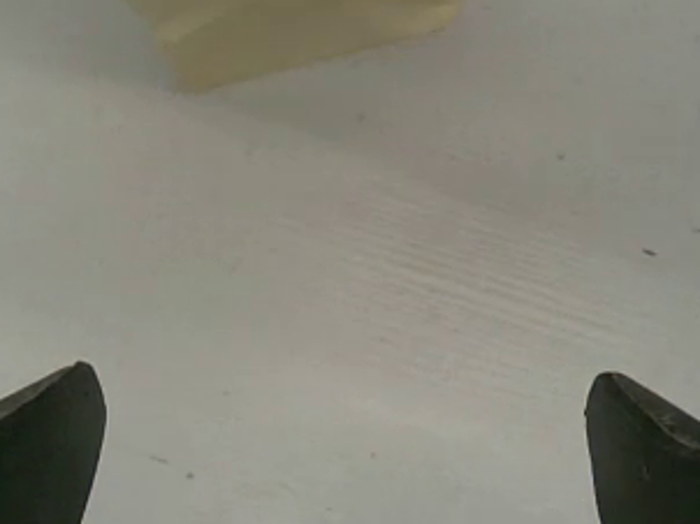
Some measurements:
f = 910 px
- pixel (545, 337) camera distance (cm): 35.5
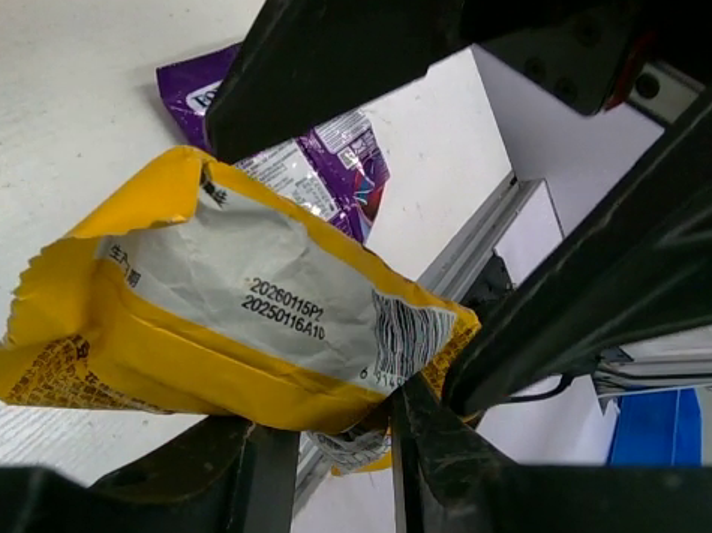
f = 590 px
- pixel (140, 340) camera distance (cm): 8.8
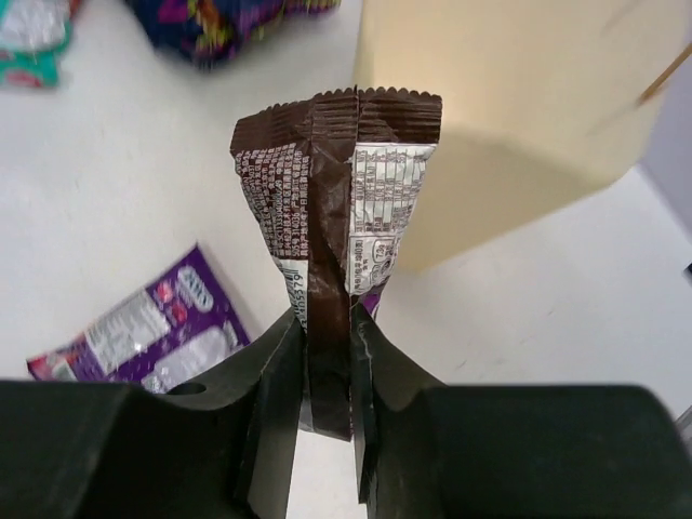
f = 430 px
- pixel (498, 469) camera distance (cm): 3.0
